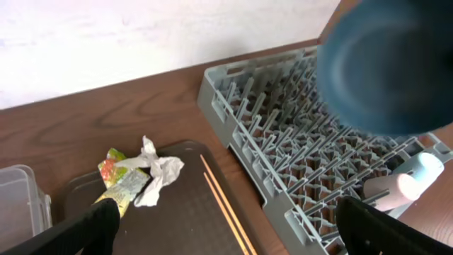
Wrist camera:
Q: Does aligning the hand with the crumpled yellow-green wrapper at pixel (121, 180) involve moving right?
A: No
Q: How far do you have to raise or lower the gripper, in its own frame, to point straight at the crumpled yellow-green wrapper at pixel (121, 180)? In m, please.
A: Down by 0.20 m
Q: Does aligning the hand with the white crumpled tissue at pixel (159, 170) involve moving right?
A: No
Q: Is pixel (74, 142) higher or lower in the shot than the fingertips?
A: Higher
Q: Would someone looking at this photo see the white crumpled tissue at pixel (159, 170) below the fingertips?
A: No
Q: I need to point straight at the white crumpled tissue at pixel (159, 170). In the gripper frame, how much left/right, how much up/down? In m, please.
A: Left by 0.12 m, then down by 0.17 m
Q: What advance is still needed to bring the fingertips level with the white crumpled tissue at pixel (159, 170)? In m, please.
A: 0.26 m
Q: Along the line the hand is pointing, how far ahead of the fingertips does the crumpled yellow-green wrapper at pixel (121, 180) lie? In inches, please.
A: 10 in
